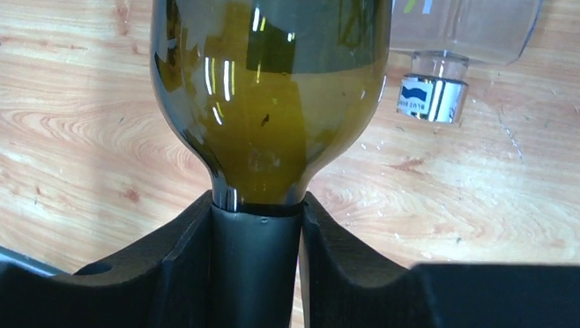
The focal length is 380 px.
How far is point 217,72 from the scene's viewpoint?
101mm

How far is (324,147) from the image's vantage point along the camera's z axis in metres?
0.114

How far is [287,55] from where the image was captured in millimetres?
99

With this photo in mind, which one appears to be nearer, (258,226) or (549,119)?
(258,226)

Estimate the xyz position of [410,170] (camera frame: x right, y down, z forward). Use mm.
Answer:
(90, 5, 290)

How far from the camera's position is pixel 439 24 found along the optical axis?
0.173 meters

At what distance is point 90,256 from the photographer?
40.8 centimetres

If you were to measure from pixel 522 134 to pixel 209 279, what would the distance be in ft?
0.784

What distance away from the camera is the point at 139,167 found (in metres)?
0.364

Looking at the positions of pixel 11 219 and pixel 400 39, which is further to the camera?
pixel 11 219

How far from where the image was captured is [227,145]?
10.9cm

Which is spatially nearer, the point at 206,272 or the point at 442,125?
the point at 206,272

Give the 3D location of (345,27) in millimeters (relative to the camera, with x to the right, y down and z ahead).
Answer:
(15, -38, 104)

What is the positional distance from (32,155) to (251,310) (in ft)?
1.320

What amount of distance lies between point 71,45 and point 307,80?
0.353 meters

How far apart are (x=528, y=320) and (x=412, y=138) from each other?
264 millimetres

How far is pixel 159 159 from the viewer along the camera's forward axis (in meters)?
0.355

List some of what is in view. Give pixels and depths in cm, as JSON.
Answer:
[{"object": "bottle", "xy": [273, 75], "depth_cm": 10.0}]
